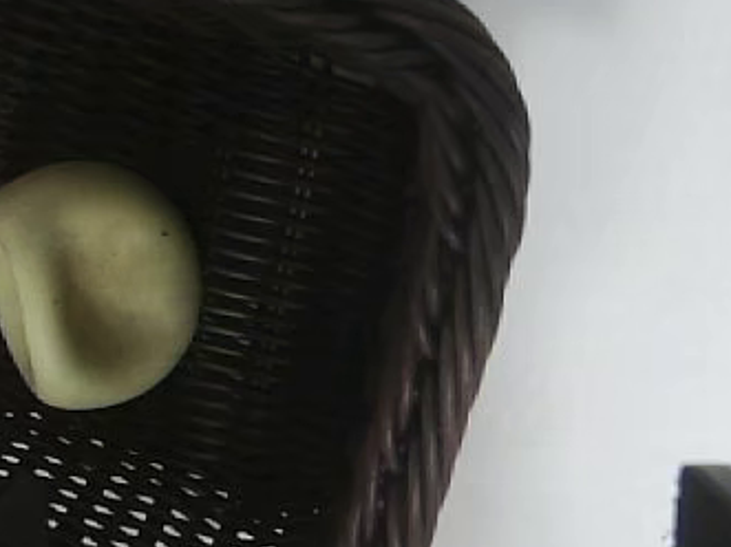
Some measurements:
Let me know the depth of the spot at (321, 406).
29.7 centimetres.
What is the true 3D distance from the spot at (107, 65) to the spot at (595, 29)?
12.6 centimetres.
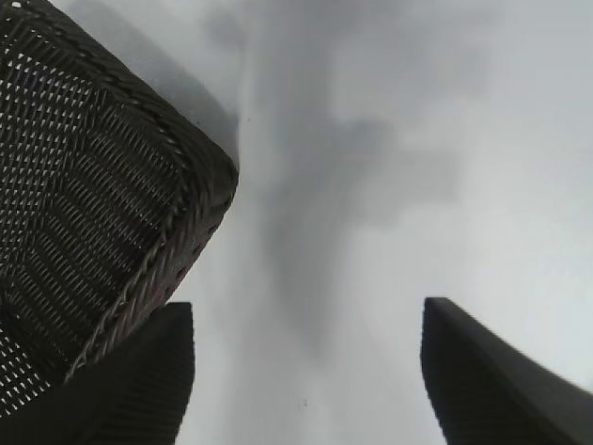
Let me know the depth of the spot at (556, 337).
25.0 centimetres.
What is the true 3D distance from the spot at (293, 312) to the spot at (504, 182)?
14.4 centimetres.
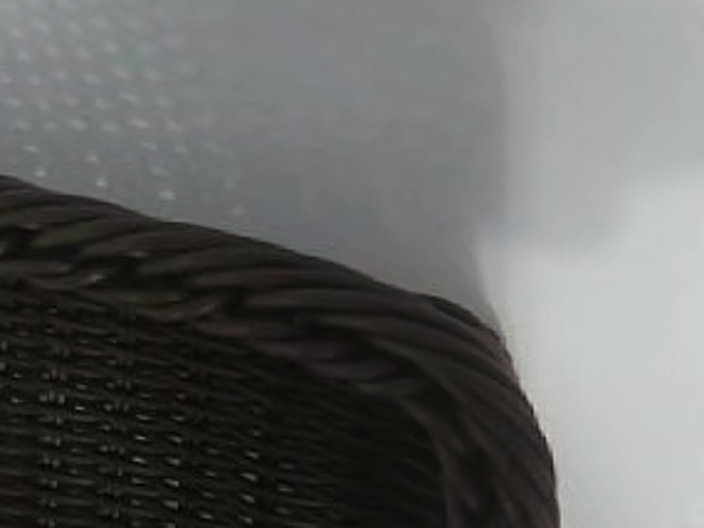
Let me know the depth of the spot at (312, 122).
29.4 centimetres.
What is the true 3D distance from the spot at (347, 243) to the spot at (322, 396)?
3.6 centimetres.
